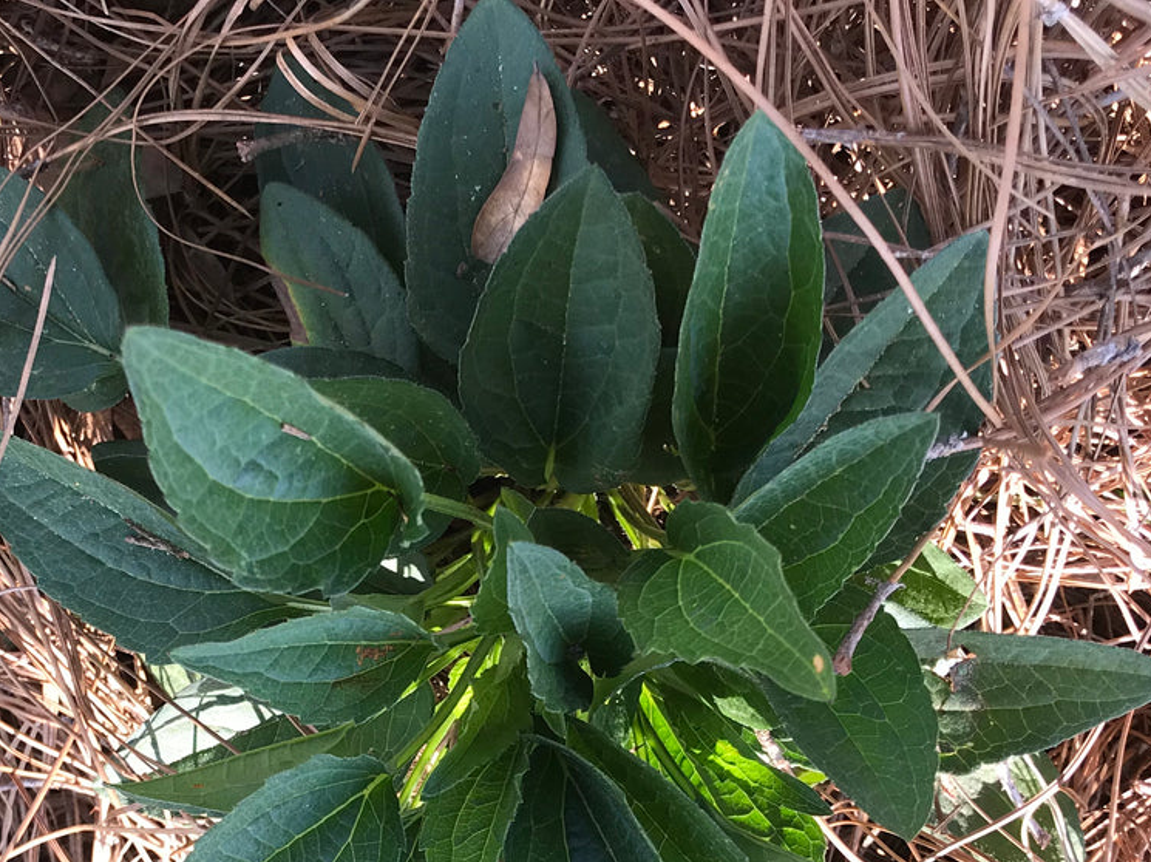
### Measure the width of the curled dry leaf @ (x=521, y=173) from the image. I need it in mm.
~10 mm

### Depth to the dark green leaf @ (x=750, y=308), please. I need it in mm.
~302 mm

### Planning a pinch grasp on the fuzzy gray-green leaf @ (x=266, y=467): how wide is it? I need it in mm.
~31 mm

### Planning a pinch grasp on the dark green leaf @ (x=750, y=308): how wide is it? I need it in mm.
~24 mm

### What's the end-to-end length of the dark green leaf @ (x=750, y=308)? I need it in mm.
~65 mm

